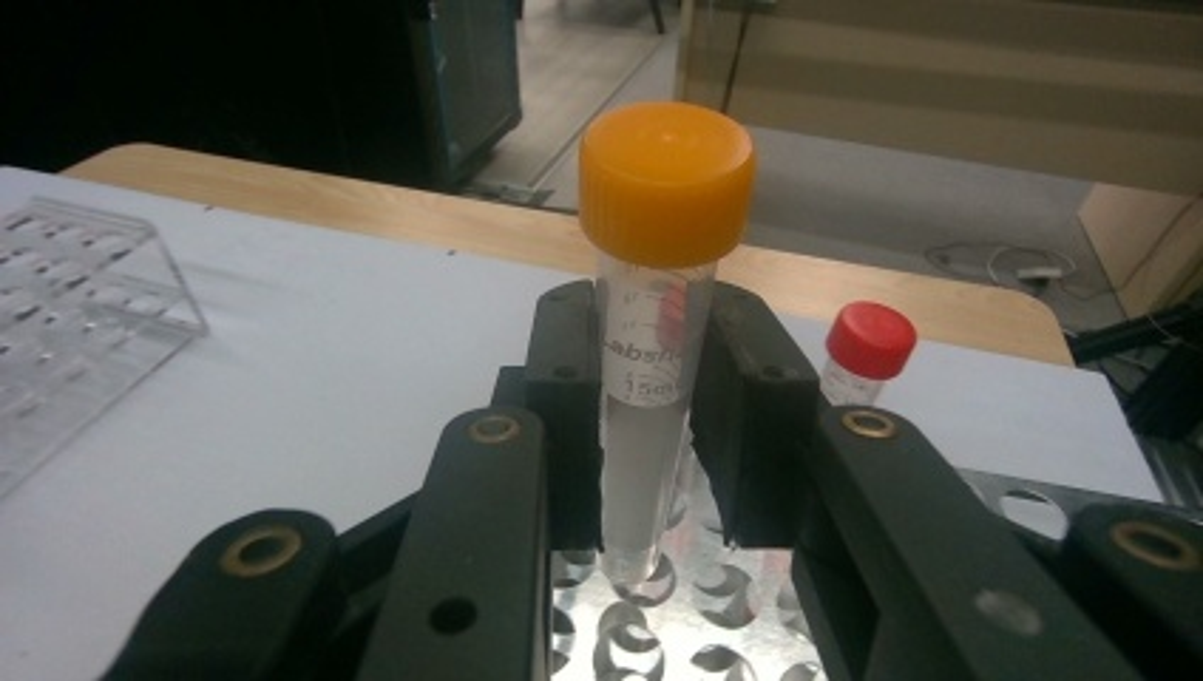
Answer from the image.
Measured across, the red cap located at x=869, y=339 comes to 0.8in.
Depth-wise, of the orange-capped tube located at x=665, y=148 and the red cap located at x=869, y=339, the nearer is the orange-capped tube.
